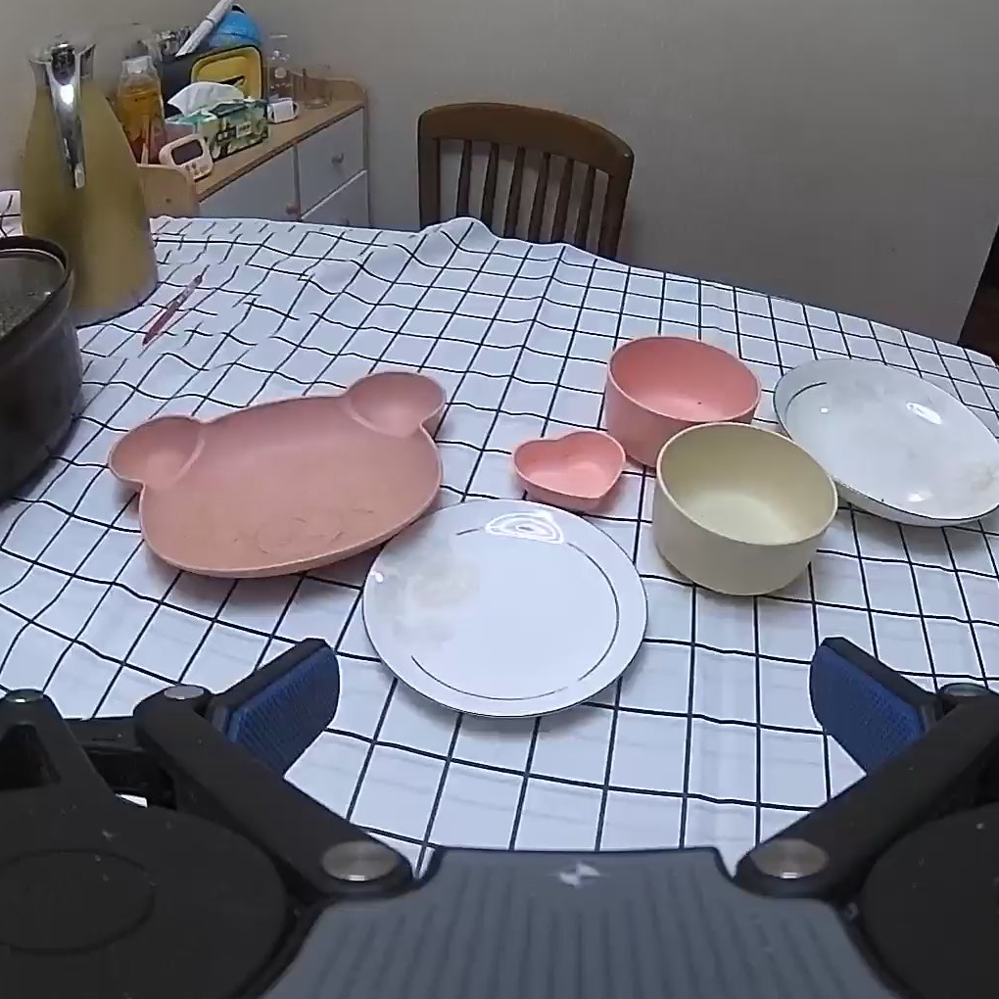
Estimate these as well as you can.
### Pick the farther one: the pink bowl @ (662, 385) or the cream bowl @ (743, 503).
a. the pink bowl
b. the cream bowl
a

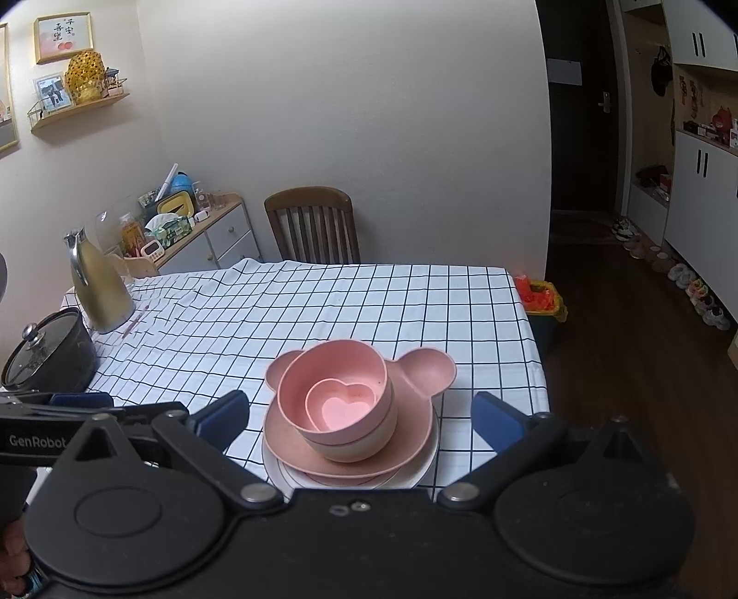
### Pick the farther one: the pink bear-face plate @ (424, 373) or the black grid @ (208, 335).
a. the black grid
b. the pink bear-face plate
a

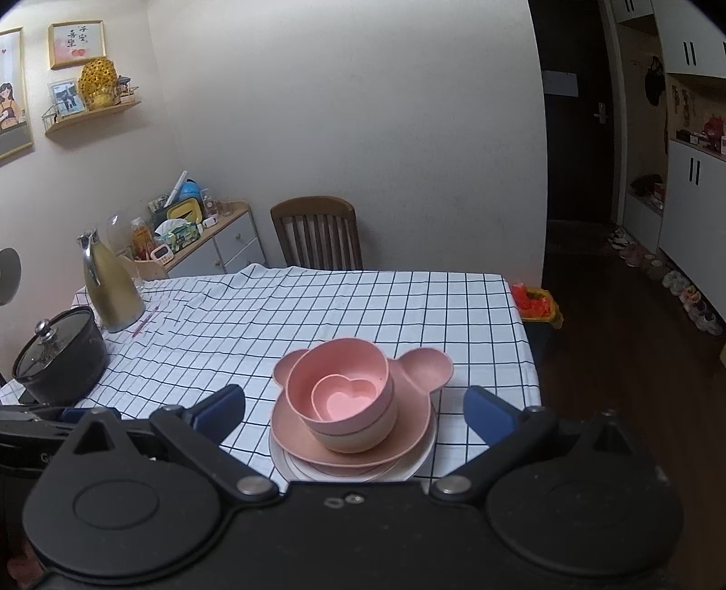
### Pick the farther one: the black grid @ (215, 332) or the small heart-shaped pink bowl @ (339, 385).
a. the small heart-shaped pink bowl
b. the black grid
b

